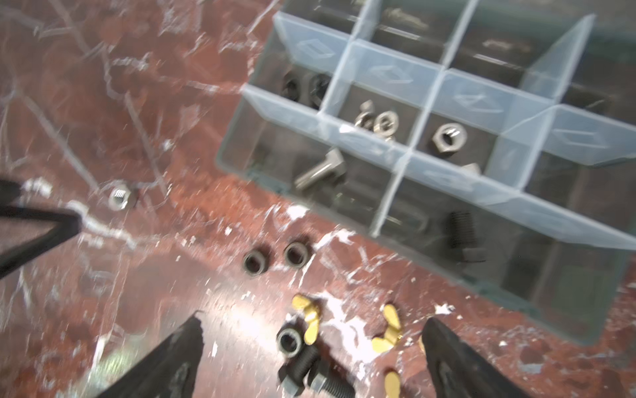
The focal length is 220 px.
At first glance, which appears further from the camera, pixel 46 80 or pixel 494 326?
pixel 46 80

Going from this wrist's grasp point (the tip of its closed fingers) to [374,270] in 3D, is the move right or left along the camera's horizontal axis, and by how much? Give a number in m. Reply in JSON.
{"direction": "right", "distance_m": 0.063}

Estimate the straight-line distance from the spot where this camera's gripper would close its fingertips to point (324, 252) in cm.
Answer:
12.9

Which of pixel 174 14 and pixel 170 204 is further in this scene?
pixel 174 14

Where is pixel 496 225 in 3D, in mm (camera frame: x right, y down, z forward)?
(165, 20, 198)

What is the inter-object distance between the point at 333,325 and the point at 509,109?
22.3cm

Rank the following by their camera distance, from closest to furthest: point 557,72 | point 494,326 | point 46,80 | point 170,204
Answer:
point 557,72 < point 494,326 < point 170,204 < point 46,80

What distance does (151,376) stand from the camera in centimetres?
6.6

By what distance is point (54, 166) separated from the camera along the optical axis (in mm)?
290

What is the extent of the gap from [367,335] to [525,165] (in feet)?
0.579

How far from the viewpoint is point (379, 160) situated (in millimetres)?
201

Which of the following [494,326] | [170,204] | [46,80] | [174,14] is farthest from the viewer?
[46,80]

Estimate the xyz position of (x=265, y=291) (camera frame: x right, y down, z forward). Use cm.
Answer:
(-4.4, 8.6, 22.8)

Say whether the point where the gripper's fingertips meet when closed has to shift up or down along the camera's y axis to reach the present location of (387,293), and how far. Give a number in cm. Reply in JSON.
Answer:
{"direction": "down", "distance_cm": 3.0}

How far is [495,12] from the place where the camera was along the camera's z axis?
0.176m

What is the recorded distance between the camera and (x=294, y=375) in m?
0.199

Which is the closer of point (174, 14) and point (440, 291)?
point (440, 291)

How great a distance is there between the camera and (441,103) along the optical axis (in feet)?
0.649

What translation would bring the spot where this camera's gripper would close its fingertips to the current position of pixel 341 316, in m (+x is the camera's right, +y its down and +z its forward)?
(0.031, 0.053, 0.120)

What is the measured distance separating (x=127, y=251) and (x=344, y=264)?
248mm

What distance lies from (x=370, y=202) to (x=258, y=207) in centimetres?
11.6

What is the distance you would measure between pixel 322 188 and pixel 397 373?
0.564 ft

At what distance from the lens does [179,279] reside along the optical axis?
24.5 centimetres

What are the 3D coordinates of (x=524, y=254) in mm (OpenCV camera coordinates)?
(184, 43, 192)

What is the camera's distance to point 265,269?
0.724ft

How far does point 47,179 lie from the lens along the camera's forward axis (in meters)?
0.290

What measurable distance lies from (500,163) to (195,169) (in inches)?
11.61
